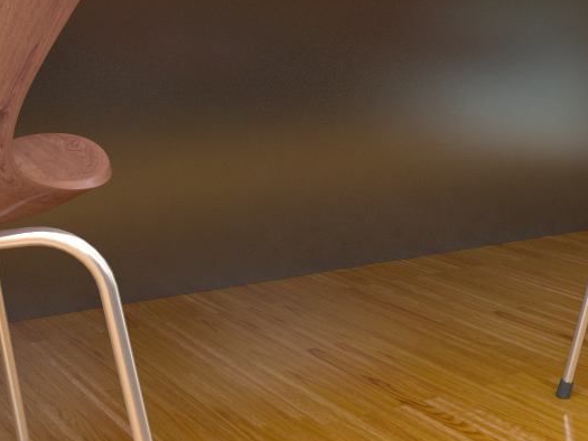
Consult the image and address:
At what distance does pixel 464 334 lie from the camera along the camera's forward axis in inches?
62.2

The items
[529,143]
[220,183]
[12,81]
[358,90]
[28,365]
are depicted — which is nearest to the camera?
[12,81]

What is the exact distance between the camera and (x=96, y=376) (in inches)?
53.8

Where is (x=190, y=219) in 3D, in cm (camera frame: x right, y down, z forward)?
(-18, 0, 174)

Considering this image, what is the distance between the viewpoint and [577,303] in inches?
68.8

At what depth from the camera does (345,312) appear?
5.50 ft

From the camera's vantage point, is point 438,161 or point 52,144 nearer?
point 52,144

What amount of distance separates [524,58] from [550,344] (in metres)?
0.79

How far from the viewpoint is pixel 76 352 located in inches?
57.6

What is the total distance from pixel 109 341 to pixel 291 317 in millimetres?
311

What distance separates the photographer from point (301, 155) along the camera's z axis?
1850 mm

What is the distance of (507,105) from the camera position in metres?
2.12

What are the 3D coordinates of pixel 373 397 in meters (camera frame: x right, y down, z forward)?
(0.10, 0.23, 1.32)

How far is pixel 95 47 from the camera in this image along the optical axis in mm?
1586

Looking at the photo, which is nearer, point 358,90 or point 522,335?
point 522,335

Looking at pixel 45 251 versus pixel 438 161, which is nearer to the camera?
pixel 45 251

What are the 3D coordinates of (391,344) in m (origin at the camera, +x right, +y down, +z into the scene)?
(0.15, 0.19, 1.53)

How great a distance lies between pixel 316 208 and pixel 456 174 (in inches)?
13.7

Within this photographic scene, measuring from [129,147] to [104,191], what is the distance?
0.09 meters

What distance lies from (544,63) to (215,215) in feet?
2.76

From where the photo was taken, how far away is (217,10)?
5.57 feet

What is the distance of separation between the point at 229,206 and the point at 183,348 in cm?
37

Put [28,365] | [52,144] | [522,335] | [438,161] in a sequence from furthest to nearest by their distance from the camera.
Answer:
[438,161], [522,335], [28,365], [52,144]
